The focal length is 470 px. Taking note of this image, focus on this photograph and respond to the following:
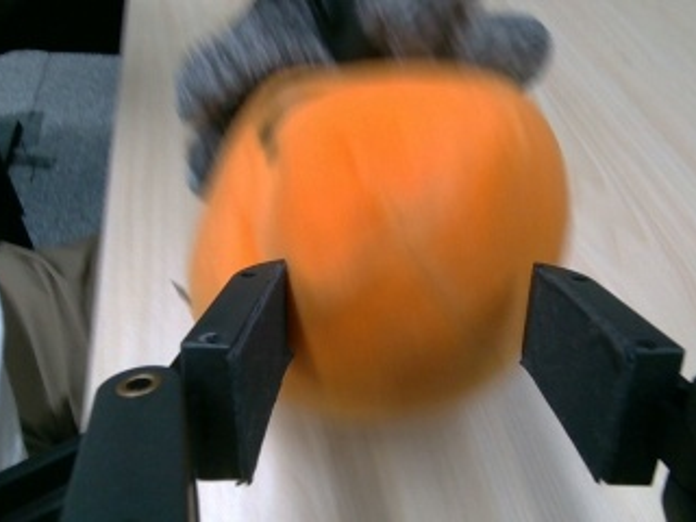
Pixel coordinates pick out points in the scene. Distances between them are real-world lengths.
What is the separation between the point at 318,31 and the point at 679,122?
25.8 centimetres

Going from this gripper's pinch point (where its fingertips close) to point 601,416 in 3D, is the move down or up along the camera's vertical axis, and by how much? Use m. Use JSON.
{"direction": "down", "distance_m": 0.019}

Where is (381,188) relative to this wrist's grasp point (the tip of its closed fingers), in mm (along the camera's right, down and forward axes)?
(-4, -24, 2)

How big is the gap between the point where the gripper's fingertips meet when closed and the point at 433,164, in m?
0.03

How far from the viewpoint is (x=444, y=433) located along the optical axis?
174mm

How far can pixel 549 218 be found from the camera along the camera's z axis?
4.51 inches

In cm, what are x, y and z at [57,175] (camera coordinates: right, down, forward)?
(-72.0, -21.3, 118.6)

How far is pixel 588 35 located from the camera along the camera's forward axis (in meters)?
0.35

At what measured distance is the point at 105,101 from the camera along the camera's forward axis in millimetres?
1365

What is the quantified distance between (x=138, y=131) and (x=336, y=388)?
0.23 metres

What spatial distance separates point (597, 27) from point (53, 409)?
45.6 cm

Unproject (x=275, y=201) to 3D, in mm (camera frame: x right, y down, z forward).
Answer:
(-16, -13, 103)

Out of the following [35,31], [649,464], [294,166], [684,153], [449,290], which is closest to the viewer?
[649,464]

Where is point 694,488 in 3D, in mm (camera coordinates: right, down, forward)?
(48, 31, 63)

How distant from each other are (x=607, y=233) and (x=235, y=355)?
22.2 cm

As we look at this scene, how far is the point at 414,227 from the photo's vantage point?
4.28 inches

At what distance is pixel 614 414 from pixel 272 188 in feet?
0.25

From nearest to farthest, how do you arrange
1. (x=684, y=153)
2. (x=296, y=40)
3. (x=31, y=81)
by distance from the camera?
(x=296, y=40) < (x=684, y=153) < (x=31, y=81)

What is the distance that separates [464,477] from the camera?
0.17 meters

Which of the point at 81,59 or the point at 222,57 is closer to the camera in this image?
the point at 222,57

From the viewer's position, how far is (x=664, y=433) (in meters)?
0.07

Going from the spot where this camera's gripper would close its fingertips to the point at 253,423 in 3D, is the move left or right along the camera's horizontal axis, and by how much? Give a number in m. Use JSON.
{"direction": "left", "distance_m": 0.028}

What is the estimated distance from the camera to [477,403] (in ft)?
0.59

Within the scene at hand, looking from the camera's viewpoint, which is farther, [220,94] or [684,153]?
[684,153]

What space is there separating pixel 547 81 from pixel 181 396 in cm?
32.2

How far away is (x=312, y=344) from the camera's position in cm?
10.3

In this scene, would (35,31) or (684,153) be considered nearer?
(684,153)
